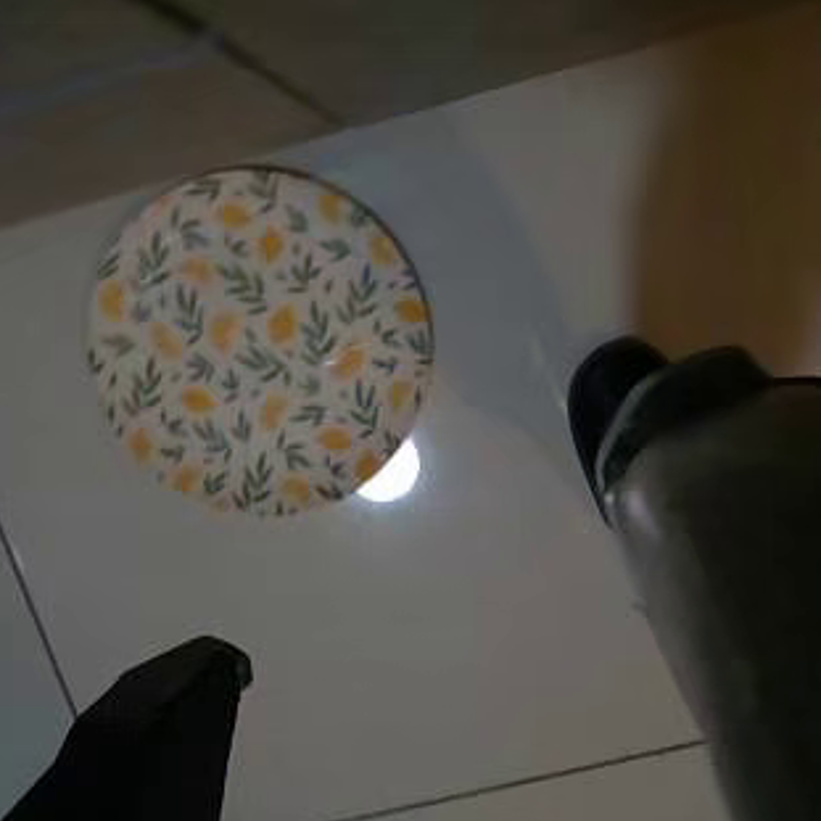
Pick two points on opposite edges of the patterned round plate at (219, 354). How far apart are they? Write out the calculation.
Physical size ≈ 19.5 cm
Edge pixels: (101, 394), (422, 287)
Apparent size = √((422 − 101)² + (394 − 287)²) = 338 px
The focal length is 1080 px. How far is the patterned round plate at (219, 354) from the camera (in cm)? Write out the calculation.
Depth = focal length × physical size ÷ apparent size = 1080 × 19.5 ÷ 338 = 62.3 cm
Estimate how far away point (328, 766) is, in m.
0.688
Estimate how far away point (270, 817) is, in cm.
69.8
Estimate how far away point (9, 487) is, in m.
0.635
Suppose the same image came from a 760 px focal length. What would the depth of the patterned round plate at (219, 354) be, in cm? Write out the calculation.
Depth = focal length × physical size ÷ apparent size = 760 × 19.5 ÷ 338 = 43.8 cm
